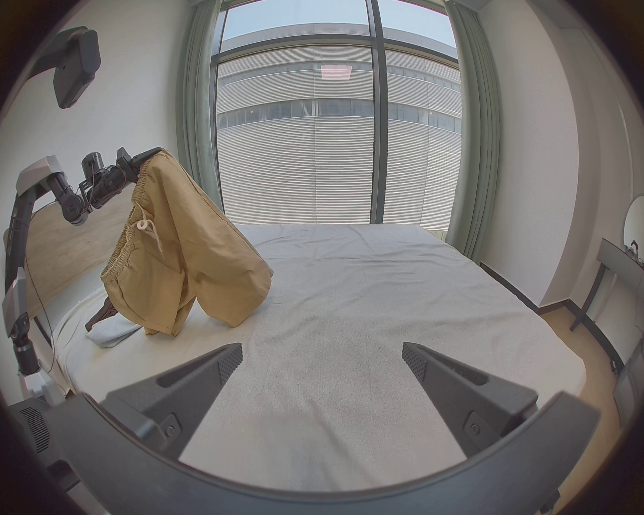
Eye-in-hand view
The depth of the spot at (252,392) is 26 cm.
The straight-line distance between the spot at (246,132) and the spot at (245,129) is 4 cm.
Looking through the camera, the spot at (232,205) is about 147 cm away.
